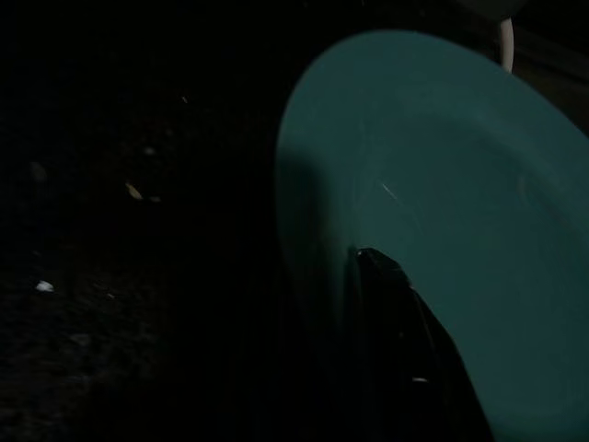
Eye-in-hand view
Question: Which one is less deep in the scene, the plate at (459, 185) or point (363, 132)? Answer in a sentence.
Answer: That would be point (363, 132).

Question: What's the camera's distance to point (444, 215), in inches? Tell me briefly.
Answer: 5.7 inches.

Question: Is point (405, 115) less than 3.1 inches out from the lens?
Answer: no

